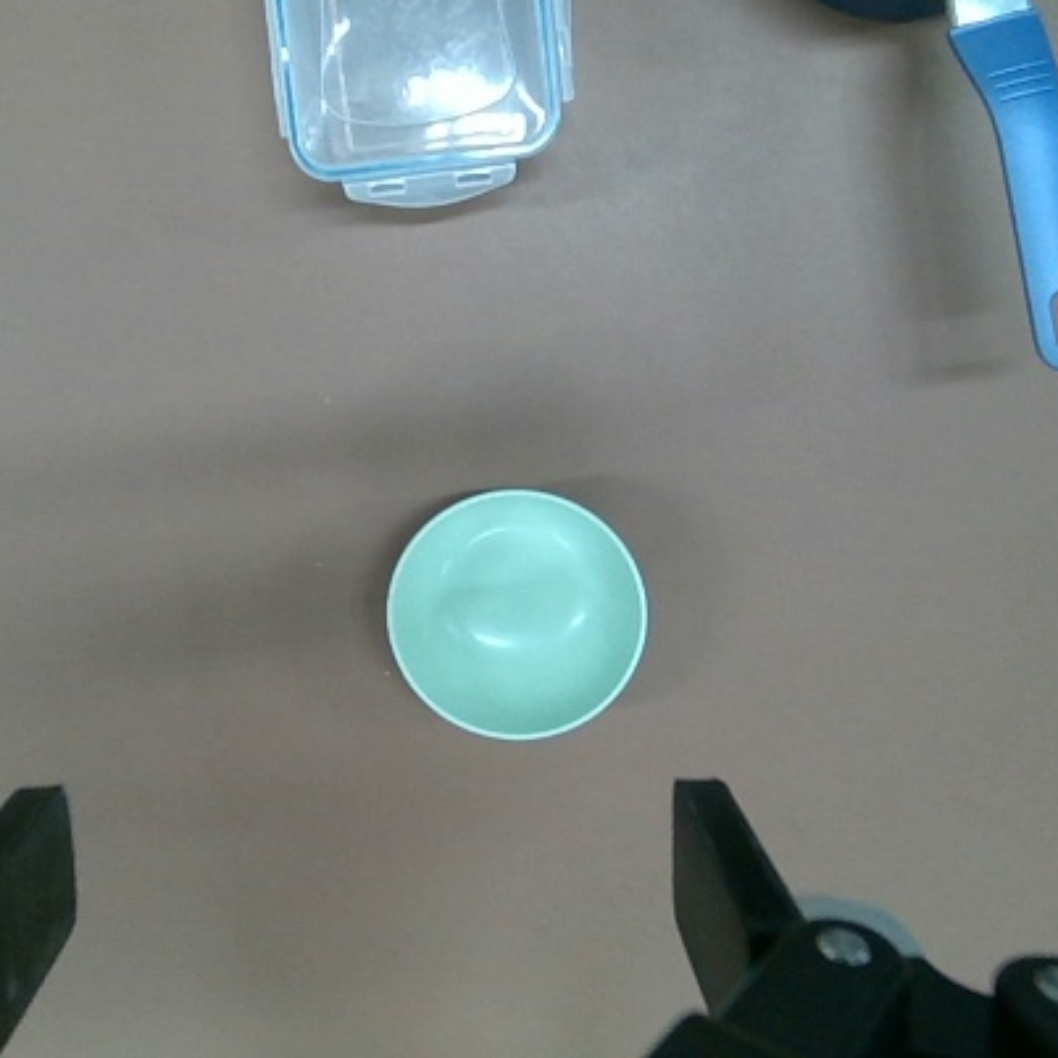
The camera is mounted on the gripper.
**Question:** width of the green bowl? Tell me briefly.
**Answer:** Maybe 5.4 inches.

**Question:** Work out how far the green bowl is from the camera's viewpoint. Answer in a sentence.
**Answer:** I'd say 22.7 inches.

